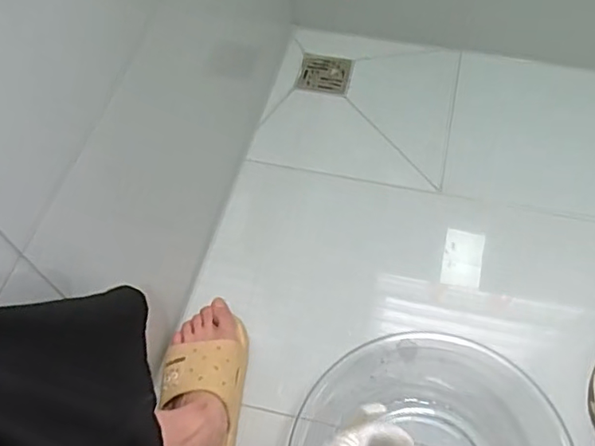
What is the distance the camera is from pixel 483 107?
3.515 feet

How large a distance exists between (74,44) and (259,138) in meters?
0.570

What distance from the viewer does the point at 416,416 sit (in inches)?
30.36

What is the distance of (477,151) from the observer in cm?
102.1

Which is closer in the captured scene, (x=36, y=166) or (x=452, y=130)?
(x=36, y=166)

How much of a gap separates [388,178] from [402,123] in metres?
0.131

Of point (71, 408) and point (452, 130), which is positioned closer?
point (71, 408)

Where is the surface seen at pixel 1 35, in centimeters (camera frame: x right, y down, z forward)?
(-21.0, -13.4, 42.8)

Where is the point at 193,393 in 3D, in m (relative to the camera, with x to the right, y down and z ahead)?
(-0.126, 0.209, 0.720)

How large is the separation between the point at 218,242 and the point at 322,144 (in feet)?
0.888

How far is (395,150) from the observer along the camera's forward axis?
3.404 ft

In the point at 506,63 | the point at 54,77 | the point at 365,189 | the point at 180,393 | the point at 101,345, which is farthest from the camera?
the point at 506,63

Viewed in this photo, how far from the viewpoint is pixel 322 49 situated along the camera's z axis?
1215 millimetres

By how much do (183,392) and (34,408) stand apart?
0.856 feet

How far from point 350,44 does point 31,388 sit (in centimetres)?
96.8

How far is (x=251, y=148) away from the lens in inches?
41.16

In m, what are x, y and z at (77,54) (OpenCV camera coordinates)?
(-0.187, -0.144, 0.509)

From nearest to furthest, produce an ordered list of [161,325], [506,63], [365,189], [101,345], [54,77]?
[54,77], [101,345], [161,325], [365,189], [506,63]

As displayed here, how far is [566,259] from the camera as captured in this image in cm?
92.8

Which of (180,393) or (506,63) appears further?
(506,63)

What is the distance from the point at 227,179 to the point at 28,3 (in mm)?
552

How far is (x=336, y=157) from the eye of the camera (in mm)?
1038

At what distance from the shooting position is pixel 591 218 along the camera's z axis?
36.43 inches
